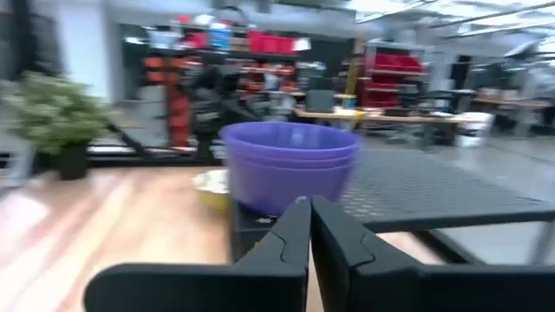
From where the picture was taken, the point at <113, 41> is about 446 centimeters away.
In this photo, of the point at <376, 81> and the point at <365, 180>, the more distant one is the point at <376, 81>.
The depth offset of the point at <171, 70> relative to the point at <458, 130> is -135 centimeters.
